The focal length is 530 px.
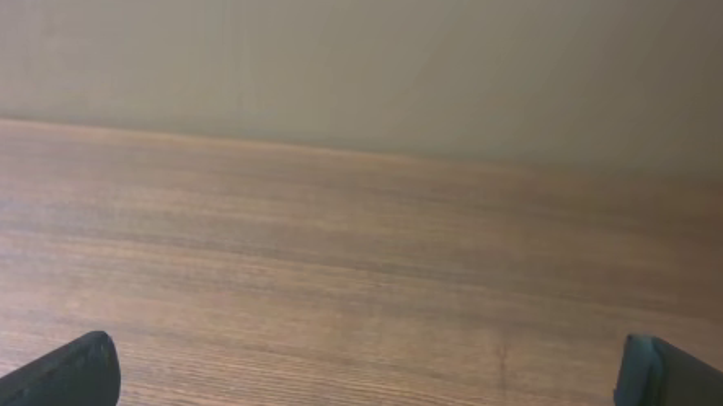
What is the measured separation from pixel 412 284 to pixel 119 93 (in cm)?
46.6

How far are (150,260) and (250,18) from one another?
308 mm

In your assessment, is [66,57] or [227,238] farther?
[66,57]

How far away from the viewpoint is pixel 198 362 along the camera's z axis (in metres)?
0.343

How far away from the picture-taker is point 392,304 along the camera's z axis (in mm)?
400

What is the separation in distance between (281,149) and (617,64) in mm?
398

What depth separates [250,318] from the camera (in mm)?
381

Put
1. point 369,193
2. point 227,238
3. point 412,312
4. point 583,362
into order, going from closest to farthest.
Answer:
point 583,362 → point 412,312 → point 227,238 → point 369,193

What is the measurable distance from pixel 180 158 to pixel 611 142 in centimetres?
50.2

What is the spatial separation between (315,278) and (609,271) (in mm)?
247

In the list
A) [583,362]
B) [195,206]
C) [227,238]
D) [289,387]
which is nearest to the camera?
[289,387]

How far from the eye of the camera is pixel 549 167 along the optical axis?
2.046 ft

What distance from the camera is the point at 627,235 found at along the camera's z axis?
49.7cm

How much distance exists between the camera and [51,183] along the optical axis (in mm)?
543

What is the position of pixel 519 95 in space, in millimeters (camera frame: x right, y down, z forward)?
(184, -125, 602)

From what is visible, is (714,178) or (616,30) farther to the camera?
(714,178)

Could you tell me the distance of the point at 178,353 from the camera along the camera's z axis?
35.1cm

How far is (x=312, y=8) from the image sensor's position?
23.05 inches

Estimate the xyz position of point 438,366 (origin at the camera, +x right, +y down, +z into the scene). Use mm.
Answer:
(50, 105, 349)

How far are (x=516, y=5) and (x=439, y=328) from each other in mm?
368

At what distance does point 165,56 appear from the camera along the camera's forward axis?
0.633 m

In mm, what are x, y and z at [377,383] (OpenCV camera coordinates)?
(10, 111, 334)

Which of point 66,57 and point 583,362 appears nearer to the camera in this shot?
point 583,362
